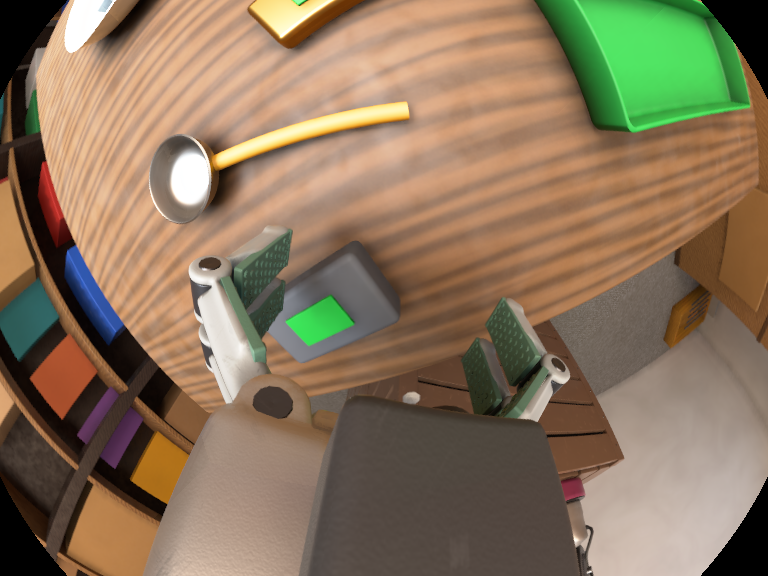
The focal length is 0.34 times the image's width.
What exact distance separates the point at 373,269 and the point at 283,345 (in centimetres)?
9.7

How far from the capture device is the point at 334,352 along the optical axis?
9.20 inches

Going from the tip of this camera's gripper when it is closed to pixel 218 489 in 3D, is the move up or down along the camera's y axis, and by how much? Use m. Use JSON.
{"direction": "down", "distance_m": 0.023}

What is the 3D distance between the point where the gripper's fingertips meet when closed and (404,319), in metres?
0.076

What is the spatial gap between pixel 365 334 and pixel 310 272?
0.190 ft

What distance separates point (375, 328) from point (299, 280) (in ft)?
0.205

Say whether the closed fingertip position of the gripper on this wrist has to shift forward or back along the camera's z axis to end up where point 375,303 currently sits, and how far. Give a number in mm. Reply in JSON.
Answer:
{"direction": "forward", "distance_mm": 30}

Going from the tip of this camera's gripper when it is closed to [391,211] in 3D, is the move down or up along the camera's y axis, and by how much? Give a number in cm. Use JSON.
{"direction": "up", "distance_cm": 5.9}

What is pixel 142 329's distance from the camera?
0.256 metres

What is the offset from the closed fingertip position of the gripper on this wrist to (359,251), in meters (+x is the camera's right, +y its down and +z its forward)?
(-0.018, -0.031, 0.027)

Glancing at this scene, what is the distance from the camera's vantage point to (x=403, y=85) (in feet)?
0.400

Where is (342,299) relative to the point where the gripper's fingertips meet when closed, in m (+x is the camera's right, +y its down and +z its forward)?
(-0.029, -0.001, 0.030)

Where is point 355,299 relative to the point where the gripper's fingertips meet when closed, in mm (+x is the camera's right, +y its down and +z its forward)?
(-21, -1, 30)

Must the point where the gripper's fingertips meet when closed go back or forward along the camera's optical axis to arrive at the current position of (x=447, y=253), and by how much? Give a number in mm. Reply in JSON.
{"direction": "forward", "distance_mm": 41}

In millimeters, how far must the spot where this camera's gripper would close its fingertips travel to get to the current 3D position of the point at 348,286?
36

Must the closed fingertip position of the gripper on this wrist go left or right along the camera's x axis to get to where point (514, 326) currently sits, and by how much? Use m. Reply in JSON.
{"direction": "right", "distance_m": 0.059}

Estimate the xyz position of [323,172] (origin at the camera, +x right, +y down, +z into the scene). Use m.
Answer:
(-0.039, -0.075, 0.153)

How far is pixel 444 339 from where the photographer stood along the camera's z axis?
21.7 cm

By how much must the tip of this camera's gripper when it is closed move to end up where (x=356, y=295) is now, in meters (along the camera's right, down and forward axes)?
(-0.020, -0.003, 0.028)

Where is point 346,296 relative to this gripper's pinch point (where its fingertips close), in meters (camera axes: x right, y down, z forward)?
(-0.026, -0.003, 0.029)
